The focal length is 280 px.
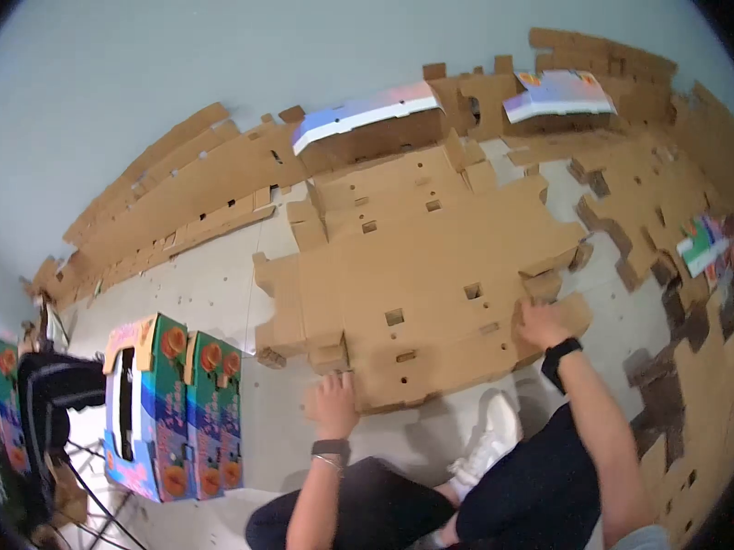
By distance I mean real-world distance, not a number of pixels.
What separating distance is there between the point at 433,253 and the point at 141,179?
121.3 cm

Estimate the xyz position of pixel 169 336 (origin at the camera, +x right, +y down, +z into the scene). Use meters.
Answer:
(-0.413, 0.132, 0.474)

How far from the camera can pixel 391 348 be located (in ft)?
1.79

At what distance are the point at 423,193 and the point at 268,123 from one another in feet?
1.91

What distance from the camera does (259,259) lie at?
71.8 cm

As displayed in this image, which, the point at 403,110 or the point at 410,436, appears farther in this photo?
the point at 403,110

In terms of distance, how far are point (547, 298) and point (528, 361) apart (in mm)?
129

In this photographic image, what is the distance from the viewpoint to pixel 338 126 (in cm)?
72.6

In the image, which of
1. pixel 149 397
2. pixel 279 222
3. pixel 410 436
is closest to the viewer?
pixel 149 397

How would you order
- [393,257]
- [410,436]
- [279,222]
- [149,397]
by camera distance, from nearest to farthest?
[149,397], [410,436], [393,257], [279,222]

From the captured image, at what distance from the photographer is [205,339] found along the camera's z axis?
558 mm

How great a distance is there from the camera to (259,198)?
1020mm

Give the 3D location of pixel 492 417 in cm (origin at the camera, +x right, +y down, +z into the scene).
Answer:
(22.8, 25.8, 42.5)

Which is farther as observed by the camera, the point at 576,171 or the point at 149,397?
the point at 576,171

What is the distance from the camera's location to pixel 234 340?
29.79 inches

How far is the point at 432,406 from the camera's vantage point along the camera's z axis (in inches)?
20.86

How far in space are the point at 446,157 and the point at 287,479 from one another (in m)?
0.95

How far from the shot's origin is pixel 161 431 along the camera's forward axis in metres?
0.37

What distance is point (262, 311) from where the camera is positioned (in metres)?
0.79

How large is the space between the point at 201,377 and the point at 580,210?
1057mm

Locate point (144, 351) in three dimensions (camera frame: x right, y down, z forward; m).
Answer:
(-0.448, 0.160, 0.423)

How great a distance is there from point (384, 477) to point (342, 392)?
0.19m
